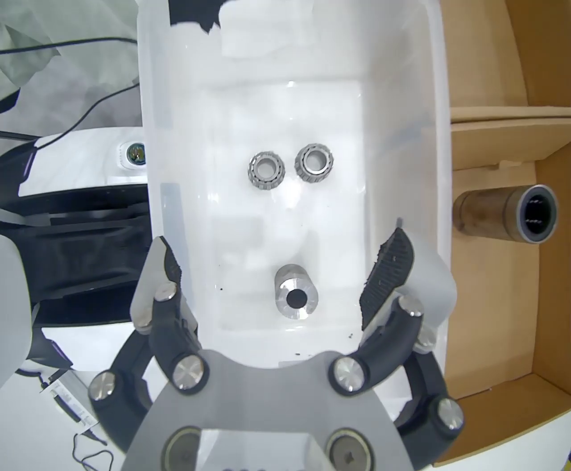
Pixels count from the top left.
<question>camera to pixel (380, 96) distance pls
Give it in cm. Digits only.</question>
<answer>19.4</answer>
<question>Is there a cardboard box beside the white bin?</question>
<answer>Yes, there is a cardboard box beside the white bin.</answer>
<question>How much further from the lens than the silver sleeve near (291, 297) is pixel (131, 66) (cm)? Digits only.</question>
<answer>24.1</answer>
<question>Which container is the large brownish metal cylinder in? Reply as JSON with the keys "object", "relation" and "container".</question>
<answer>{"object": "large brownish metal cylinder", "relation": "in", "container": "cardboard box"}</answer>
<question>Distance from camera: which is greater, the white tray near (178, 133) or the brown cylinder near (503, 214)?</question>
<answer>white tray</answer>
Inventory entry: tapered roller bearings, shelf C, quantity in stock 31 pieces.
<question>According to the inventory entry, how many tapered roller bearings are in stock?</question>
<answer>The inventory entry lists 31 pieces in stock.</answer>
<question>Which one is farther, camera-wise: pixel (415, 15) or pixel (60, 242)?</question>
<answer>pixel (60, 242)</answer>
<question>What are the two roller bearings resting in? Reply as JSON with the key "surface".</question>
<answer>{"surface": "white plastic bin"}</answer>
